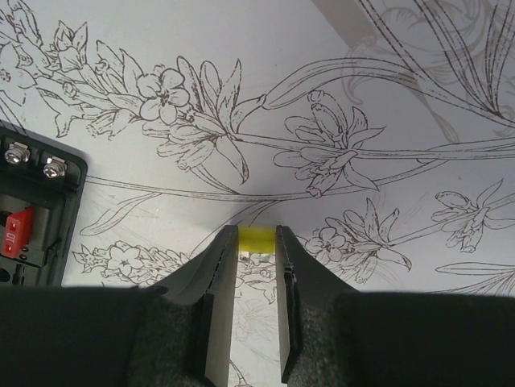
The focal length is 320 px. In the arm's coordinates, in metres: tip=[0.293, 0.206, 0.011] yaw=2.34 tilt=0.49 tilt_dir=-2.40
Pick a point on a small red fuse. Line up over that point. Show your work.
Small red fuse: pixel (18, 225)
Going straight down, the gripper lands at: (248, 232)
Offset right in the image ≈ -0.084 m
Offset up in the image ≈ 0.019 m
Image right, in the arm's axes = (cos(yaw), sin(yaw)) = (cos(2.34), sin(2.34)) = (-0.696, 0.718)
Image up, in the arm's axes = (-sin(yaw), cos(yaw)) = (-0.718, -0.696)
Move = offset right × image right + offset up × image up = -0.084 × (-0.696, 0.718) + 0.019 × (-0.718, -0.696) = (0.045, -0.074) m
New position = tip + move = (0.293, 0.206) + (0.045, -0.074) = (0.338, 0.132) m
Distance to move = √(0.045² + (-0.074)²) = 0.087 m
Lined up to begin with (within 0.02 m)? 0.087 ≥ 0.02, so no
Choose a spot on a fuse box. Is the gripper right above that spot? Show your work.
Fuse box: pixel (42, 176)
Going straight down, the gripper lands at: (248, 232)
Offset right in the image ≈ -0.085 m
Offset up in the image ≈ 0.032 m
Image right, in the arm's axes = (cos(yaw), sin(yaw)) = (cos(2.34), sin(2.34)) = (-0.696, 0.718)
Image up, in the arm's axes = (-sin(yaw), cos(yaw)) = (-0.718, -0.696)
Move = offset right × image right + offset up × image up = -0.085 × (-0.696, 0.718) + 0.032 × (-0.718, -0.696) = (0.036, -0.083) m
New position = tip + move = (0.293, 0.206) + (0.036, -0.083) = (0.329, 0.123) m
Distance to move = √(0.036² + (-0.083)²) = 0.090 m
Lined up (within 0.02 m)? 0.090 ≥ 0.02, so no
